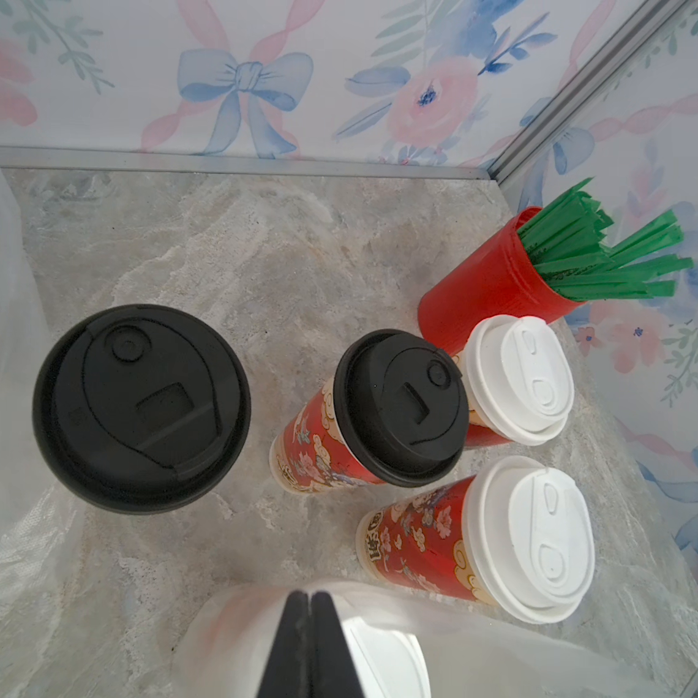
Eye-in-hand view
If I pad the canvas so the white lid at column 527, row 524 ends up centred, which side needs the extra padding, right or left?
right
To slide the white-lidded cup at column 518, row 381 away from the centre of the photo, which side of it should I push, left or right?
left
